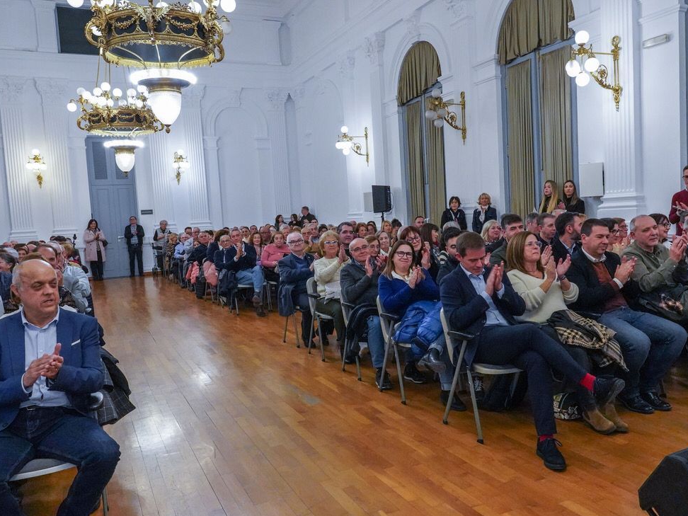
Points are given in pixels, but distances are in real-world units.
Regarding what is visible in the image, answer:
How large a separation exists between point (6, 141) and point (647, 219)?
14.6 meters

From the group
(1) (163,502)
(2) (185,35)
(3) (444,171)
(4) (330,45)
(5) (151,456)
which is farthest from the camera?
(4) (330,45)

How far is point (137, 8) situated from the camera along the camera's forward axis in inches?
216

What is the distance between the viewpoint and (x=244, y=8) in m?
16.4

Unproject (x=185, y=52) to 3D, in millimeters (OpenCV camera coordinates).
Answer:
(-1511, -1965, 5855)

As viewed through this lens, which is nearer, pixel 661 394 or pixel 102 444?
pixel 102 444

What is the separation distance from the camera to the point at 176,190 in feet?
53.5

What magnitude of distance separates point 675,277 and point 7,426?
394 centimetres

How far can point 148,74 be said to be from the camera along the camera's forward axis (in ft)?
19.2

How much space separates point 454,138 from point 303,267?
4.85 meters

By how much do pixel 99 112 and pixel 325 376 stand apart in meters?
6.93

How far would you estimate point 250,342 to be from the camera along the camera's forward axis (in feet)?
21.5

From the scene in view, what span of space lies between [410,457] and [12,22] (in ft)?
50.3

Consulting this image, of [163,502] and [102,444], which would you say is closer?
[102,444]

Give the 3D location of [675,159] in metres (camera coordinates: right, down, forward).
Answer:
(3.65, -1.08, 6.47)

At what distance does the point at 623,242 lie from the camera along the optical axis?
550 cm

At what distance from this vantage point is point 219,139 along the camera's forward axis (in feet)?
54.9

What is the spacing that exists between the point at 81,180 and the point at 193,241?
4754 mm

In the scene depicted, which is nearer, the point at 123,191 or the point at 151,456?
the point at 151,456

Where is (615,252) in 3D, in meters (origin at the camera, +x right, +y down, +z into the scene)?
(2.20, -0.05, 4.77)

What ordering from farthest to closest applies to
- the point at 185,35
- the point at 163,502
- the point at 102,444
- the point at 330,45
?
the point at 330,45 > the point at 185,35 > the point at 163,502 > the point at 102,444

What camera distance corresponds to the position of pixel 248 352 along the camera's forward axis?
6123 mm

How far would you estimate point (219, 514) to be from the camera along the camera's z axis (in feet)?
9.22
